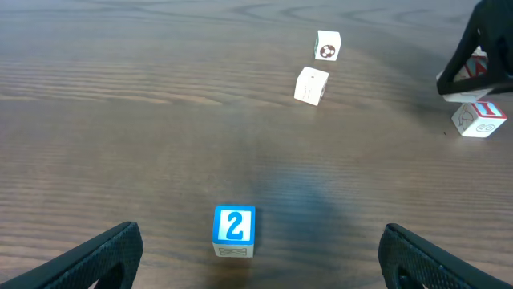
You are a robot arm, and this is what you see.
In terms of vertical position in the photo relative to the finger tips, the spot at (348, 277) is further down.
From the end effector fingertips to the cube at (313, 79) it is 23.7 centimetres.
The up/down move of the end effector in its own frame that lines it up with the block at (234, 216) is 5.9 centimetres down.
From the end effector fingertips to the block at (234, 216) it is 9.8 centimetres.
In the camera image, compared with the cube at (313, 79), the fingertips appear lower.
